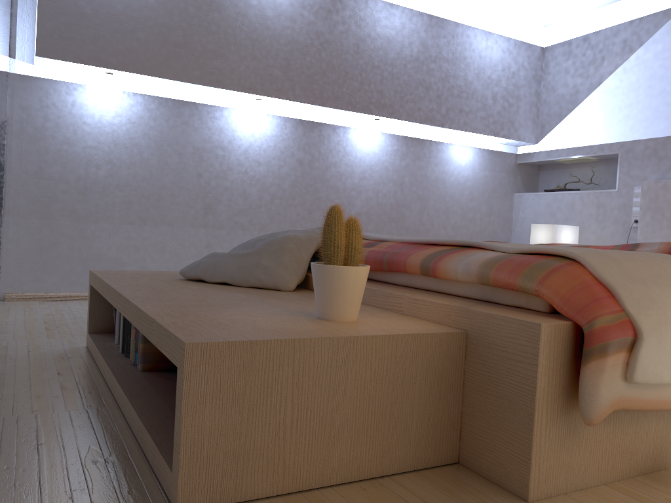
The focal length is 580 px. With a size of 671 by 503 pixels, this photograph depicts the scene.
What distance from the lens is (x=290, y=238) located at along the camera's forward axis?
205cm

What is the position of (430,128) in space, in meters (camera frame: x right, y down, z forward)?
(0.75, -0.97, 4.58)

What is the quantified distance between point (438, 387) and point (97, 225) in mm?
2882

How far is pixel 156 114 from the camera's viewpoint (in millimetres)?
3708

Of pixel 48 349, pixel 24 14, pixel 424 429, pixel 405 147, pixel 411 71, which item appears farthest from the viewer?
pixel 405 147

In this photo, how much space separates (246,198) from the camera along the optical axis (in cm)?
403

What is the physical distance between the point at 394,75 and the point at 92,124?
6.97ft

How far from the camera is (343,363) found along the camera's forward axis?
1.17 metres

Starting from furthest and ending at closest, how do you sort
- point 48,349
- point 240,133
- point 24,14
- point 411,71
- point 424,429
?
point 411,71 → point 240,133 → point 24,14 → point 48,349 → point 424,429

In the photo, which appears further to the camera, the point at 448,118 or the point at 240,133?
the point at 448,118

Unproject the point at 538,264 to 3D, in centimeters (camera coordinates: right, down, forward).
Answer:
(46, 3, 132)

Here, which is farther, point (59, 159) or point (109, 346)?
point (59, 159)

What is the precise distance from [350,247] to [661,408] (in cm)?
77

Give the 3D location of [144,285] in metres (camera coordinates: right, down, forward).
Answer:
(-0.61, 0.11, 1.86)

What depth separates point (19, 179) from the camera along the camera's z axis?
3362 mm

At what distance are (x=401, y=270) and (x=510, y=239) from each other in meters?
3.81

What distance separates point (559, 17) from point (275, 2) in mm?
2456

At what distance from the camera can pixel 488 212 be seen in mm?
5112

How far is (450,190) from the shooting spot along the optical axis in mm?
4895

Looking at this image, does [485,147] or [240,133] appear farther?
[485,147]

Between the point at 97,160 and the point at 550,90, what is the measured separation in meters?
3.65

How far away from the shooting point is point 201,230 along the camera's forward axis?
3.89 meters

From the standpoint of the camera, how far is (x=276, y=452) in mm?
1110
